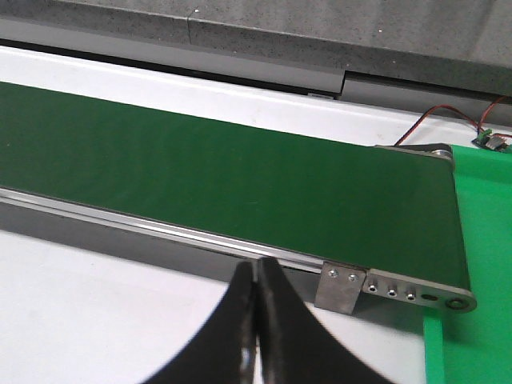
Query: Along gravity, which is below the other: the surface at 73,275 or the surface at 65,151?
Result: surface at 73,275
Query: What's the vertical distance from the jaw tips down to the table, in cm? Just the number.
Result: 22.5
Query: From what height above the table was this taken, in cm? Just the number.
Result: 33.0
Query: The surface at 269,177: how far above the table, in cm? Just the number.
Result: 6.9
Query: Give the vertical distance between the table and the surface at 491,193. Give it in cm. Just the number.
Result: 0.0
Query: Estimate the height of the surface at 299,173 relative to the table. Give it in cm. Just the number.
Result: 6.9
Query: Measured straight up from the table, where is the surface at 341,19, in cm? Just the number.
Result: 9.4
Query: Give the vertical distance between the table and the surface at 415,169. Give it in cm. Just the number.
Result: 6.9
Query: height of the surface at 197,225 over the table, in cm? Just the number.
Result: 6.9
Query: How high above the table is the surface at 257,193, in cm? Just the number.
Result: 6.9
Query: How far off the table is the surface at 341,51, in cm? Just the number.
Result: 8.2
